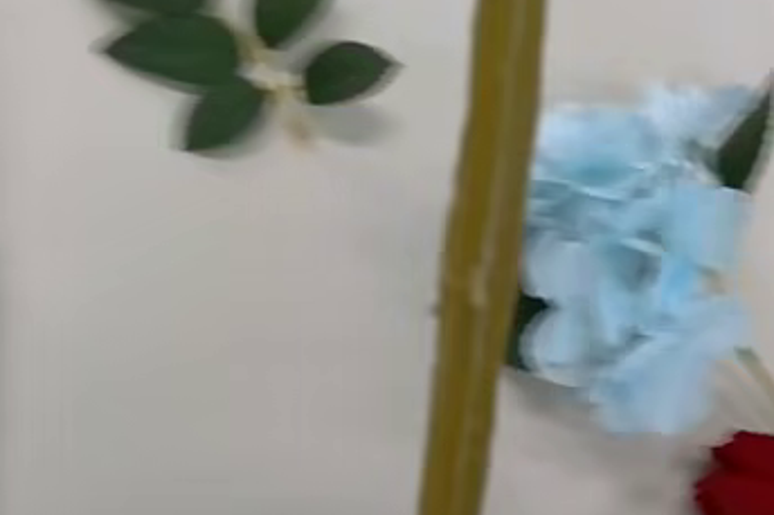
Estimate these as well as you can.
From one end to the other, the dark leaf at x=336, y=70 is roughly 1.4 in.
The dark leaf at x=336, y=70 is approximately 1.0 in in width.
